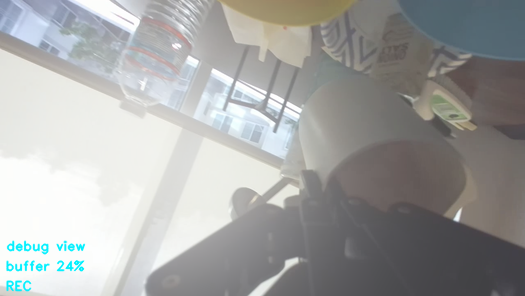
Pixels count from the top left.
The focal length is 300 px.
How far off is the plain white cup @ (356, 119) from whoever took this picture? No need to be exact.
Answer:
16 centimetres
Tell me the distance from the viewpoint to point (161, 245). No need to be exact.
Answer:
97 centimetres
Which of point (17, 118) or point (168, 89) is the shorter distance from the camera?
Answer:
point (168, 89)
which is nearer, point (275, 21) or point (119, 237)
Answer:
point (275, 21)
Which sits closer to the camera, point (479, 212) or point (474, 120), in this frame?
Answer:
point (474, 120)
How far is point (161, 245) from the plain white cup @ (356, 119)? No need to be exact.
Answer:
95 centimetres
